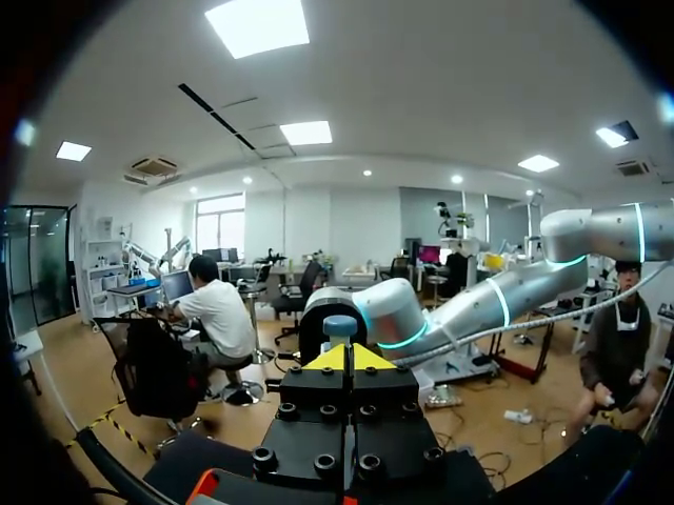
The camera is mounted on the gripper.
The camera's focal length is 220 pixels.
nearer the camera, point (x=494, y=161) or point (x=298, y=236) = point (x=494, y=161)
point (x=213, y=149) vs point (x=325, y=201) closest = point (x=213, y=149)
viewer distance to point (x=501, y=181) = 3.6 metres
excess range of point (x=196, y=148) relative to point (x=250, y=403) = 1.0 metres
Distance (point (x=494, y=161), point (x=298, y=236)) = 4.2 metres
